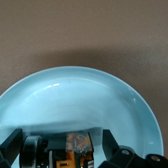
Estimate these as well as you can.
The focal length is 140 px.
Query: Report the light blue plate located at column 73, row 91's offset above or below the gripper's aim line in the gripper frame. Answer in a sentence.
Result: Moving 6 cm up aligns it.
Query: Where does the orange switch located at column 79, row 143 sit laterally compared with the fingertips? Reply in plain English.
Result: Roughly 2 cm to the right for the orange switch located at column 79, row 143.
Query: Is the light blue plate located at column 73, row 91 on the left or right of the gripper as seen in the photo? Tell me briefly.
Result: Right.
